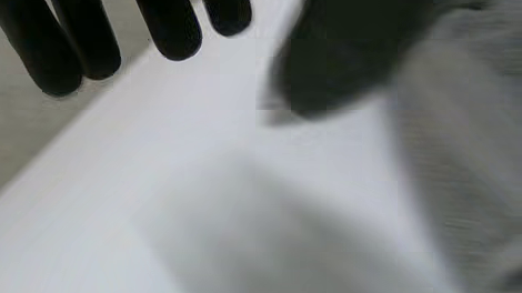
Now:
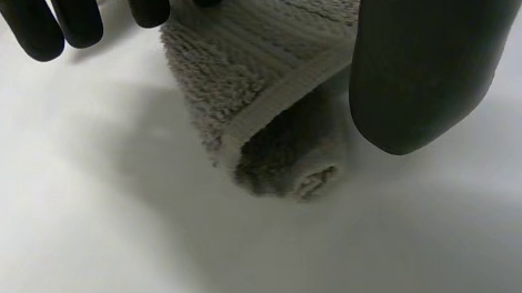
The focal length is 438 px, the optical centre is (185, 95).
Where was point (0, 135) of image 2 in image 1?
[177, 165]
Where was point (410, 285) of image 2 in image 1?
out of view
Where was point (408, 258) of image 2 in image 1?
out of view
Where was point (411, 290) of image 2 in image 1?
out of view
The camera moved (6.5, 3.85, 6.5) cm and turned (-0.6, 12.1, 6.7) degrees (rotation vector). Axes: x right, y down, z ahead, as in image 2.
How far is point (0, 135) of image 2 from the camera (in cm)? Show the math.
Same point in image 1: (177, 165)
Lens distortion: small
Corrected for the turn = (177, 165) rotated by (0.6, -12.1, -6.7) degrees = (91, 168)
Disparity in x = 91 - 0 = 91 px
Pixels from centre = 91 - 185 = -94 px
Depth = (focal length * move right - pixels from centre * move ahead) / disparity = (438 * 6.5 - (-94) * 6.5) / 91 = (2847 - (-611)) / 91 = 3458 / 91 = 38.0 cm
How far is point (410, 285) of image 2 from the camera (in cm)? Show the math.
Same point in image 1: out of view, so can't triangulate
Depth by eye: about 16.9 cm
